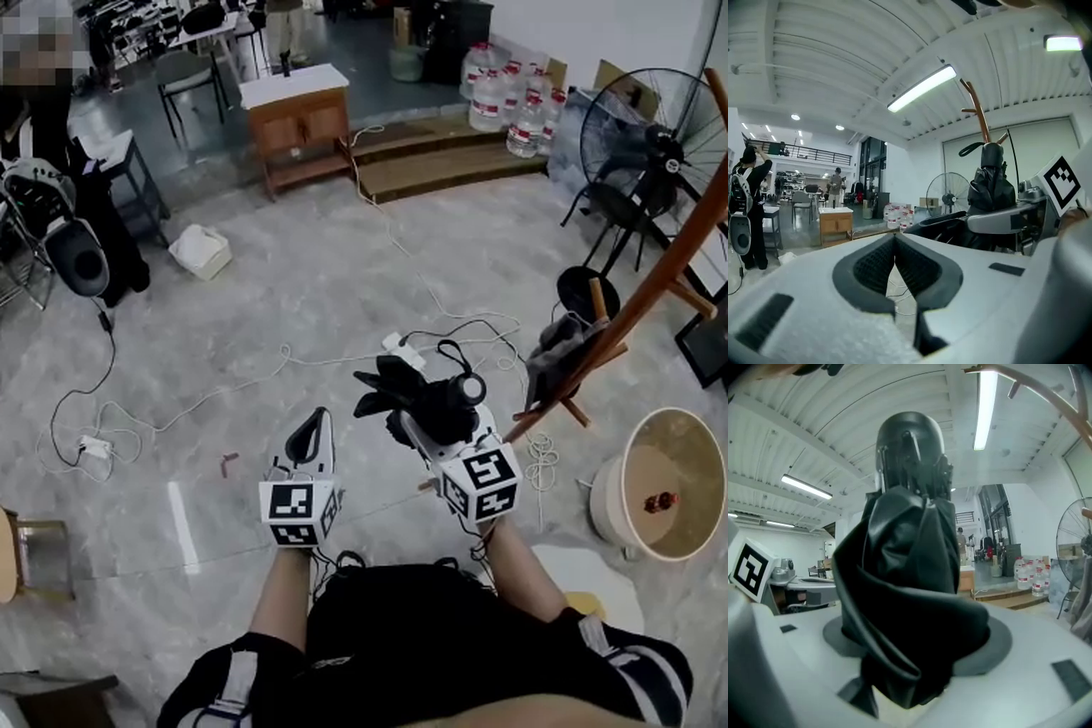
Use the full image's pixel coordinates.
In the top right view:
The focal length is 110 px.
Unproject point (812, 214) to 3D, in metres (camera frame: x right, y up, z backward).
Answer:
(-2.630, -0.918, -2.167)

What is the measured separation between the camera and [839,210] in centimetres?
171.3

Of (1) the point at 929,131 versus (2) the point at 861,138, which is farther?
(2) the point at 861,138

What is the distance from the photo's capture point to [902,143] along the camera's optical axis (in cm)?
341.2

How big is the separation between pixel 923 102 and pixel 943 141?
4.521ft

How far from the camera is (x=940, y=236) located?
170mm

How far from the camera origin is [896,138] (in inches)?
126.01

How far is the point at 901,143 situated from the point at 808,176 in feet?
21.446

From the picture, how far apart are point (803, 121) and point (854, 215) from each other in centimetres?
544.0

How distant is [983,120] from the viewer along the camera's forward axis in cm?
41.9

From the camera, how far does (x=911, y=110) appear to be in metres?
2.143

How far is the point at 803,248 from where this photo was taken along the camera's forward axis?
117.7cm

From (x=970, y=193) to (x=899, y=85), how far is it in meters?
2.102

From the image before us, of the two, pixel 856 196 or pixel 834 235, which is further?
pixel 856 196

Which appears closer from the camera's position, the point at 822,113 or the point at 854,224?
the point at 822,113

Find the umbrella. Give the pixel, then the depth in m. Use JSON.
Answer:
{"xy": [991, 185], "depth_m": 0.146}

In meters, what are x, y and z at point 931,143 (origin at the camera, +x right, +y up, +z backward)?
(0.653, 1.113, -3.069)

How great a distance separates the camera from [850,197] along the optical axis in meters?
5.639
